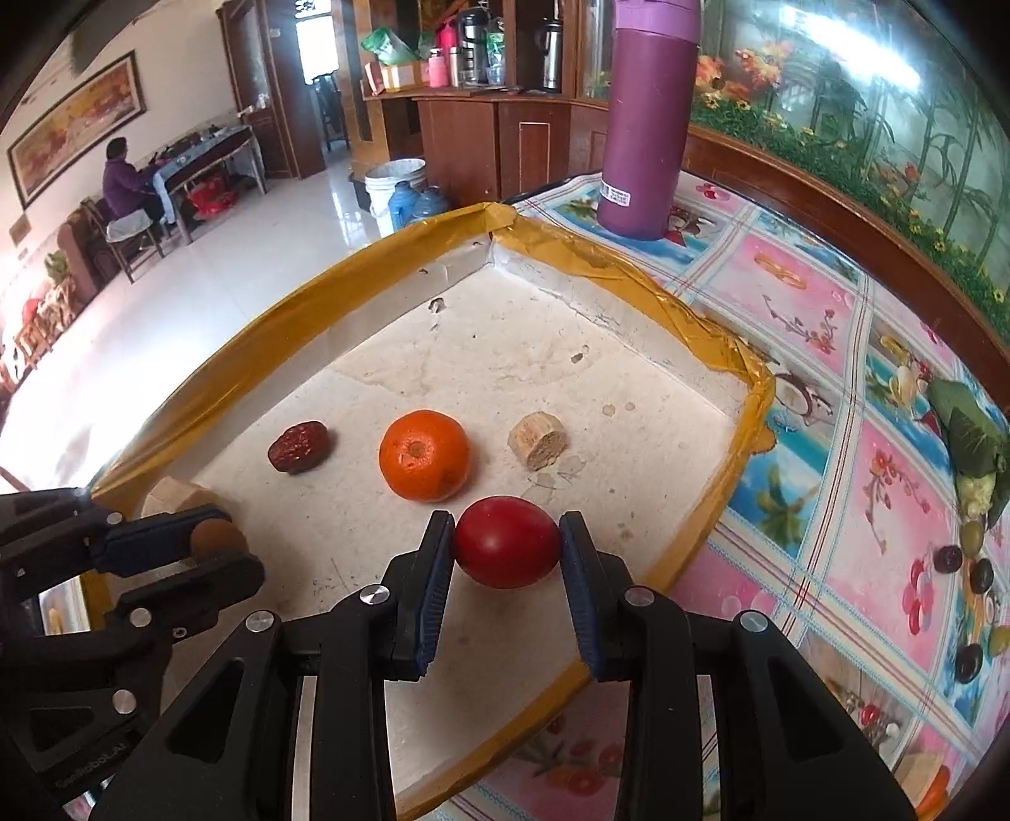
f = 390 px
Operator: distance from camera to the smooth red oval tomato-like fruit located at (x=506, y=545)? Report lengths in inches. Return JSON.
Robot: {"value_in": 4}
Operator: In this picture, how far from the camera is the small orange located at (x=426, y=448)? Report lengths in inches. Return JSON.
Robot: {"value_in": 5}
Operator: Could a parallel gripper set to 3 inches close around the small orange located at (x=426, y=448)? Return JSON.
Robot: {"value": true}
